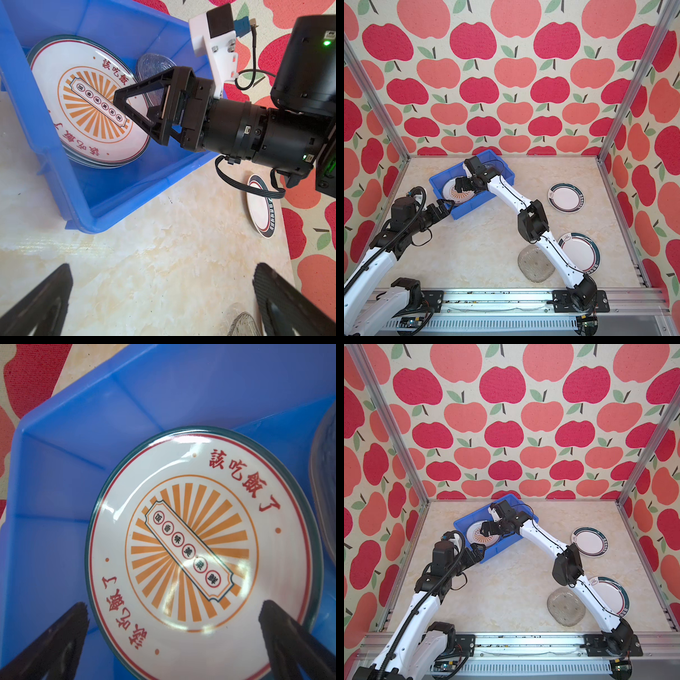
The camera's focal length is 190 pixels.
You're looking through the wrist camera. How would you move to aim straight at the bin @ 64,490?

3.9 inches to the left / 0.8 inches up

Current distance from fingertips to the sunburst plate @ 192,547?

about 2.3 inches

Would moving the gripper 5.8 inches in its pointing direction leave it still before the bin @ 64,490? True or false?

false

